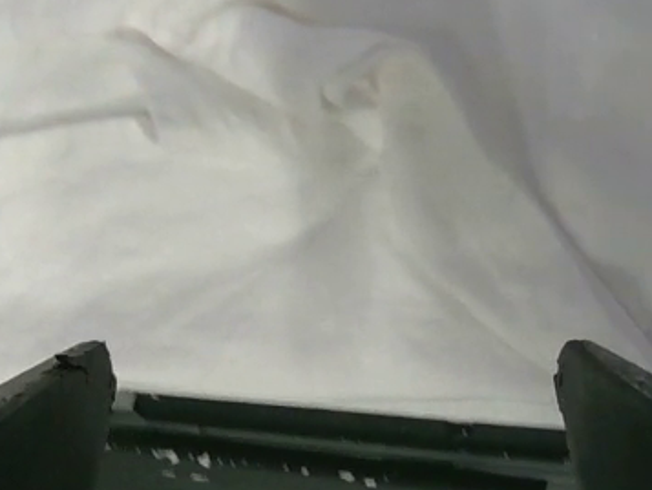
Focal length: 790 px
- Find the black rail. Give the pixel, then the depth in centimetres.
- x=342, y=432, 27.1 cm
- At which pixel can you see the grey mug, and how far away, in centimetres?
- I can't tell, because I don't see any grey mug.
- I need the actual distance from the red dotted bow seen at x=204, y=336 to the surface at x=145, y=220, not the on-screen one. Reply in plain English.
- This image doesn't seem to have a red dotted bow in it.
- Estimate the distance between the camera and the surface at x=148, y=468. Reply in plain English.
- I'd estimate 30.9 cm.
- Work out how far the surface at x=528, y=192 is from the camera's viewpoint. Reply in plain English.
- Maybe 22.2 cm.
